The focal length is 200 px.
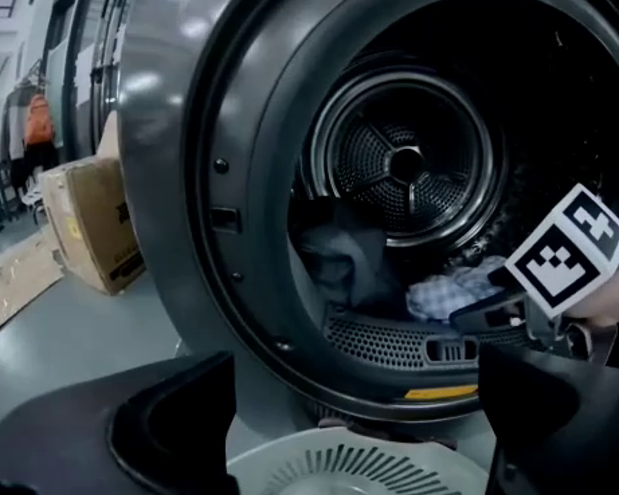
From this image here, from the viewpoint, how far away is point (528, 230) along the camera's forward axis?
1.001ft

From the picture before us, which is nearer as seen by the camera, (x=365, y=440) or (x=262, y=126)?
(x=262, y=126)

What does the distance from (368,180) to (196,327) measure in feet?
1.689

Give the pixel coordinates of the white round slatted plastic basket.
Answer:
(322, 475)

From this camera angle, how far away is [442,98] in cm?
38.2

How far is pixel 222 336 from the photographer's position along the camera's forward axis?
16.2 cm

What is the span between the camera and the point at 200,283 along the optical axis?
136 mm

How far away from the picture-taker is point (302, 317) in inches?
5.96

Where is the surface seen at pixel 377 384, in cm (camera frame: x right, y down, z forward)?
(6.8, 14.9, 18.4)

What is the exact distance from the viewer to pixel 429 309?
0.271 m

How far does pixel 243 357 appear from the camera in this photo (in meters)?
0.171

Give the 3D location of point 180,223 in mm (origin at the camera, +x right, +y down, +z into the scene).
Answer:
(-77, -14, 117)

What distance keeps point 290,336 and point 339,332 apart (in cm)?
5.9

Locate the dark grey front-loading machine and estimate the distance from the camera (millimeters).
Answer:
[176, 152], 96 millimeters

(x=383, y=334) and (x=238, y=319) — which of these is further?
(x=383, y=334)

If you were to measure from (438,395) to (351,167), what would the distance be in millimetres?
534

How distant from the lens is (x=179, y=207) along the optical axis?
111mm

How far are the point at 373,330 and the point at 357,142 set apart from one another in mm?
472

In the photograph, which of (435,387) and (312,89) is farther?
(435,387)
